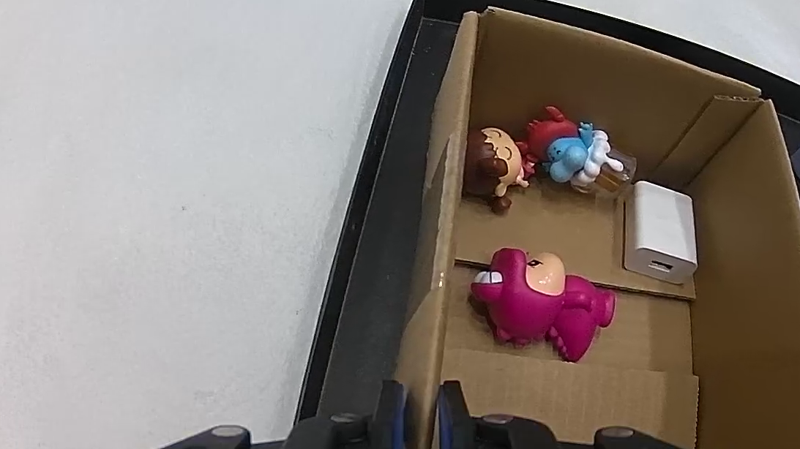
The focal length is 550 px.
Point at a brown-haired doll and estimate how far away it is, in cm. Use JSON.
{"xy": [491, 153], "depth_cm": 24.1}
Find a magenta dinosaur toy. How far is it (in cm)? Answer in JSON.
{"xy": [531, 298], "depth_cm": 22.6}
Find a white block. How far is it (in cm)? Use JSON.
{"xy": [662, 235], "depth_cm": 25.1}
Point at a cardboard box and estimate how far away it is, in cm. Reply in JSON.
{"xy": [711, 364], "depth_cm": 23.2}
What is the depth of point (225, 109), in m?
0.307
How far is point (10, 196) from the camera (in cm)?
27.7
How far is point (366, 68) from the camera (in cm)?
32.5
